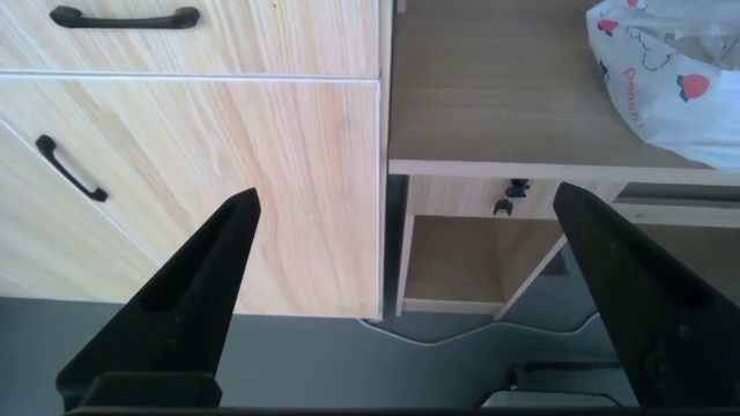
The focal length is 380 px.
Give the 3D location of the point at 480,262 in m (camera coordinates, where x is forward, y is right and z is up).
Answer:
(1.035, 0.295, -0.128)

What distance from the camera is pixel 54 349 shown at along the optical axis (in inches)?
41.61

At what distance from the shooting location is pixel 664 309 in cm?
8.2

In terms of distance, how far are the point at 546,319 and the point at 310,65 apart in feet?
3.269

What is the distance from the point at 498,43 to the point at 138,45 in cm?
49.2

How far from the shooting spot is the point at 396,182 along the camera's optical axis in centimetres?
58.9

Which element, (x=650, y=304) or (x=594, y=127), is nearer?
(x=650, y=304)

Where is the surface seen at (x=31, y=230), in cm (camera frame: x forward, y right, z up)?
(69.0, -61.2, -2.7)

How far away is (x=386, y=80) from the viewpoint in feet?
1.293

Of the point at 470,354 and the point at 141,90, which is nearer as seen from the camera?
the point at 141,90

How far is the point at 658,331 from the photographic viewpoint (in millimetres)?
83

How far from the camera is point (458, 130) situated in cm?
49.1

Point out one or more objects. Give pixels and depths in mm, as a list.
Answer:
- bag [670,80]: 425 mm

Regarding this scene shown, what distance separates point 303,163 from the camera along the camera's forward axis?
0.487 metres

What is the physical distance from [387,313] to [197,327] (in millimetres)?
1035

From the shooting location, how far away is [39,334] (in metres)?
1.080

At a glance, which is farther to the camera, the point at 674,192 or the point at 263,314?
the point at 263,314

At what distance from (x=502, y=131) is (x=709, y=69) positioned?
209mm
